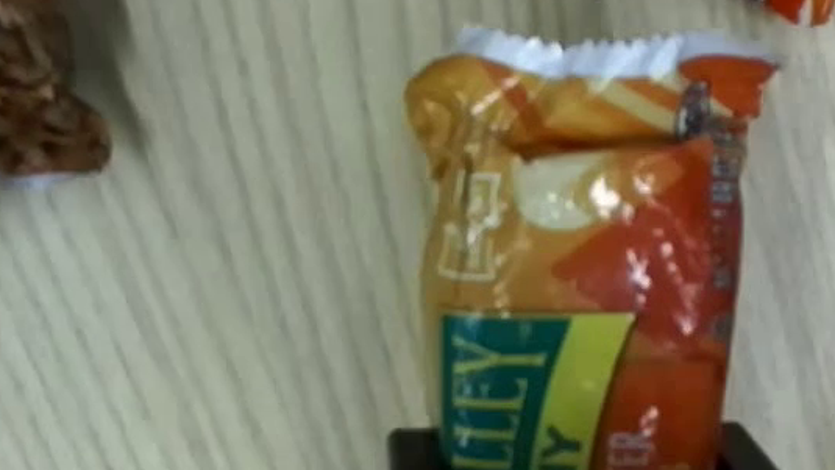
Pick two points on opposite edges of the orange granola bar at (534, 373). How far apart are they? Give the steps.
True size ≈ 3.9 cm
Endpoints: (432, 360), (722, 398)
Apparent size = √((722 - 432)² + (398 - 360)²) = 292 px
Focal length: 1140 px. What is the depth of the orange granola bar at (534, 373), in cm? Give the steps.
Depth = focal length · true size / apparent size = 1140 · 3.9 / 292 = 15.2 cm
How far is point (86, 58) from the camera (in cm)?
19.1
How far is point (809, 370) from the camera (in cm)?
20.4
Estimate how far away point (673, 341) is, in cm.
14.8
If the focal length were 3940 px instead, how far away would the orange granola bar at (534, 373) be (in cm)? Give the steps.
Depth = focal length · true size / apparent size = 3940 · 3.9 / 292 = 52.6 cm
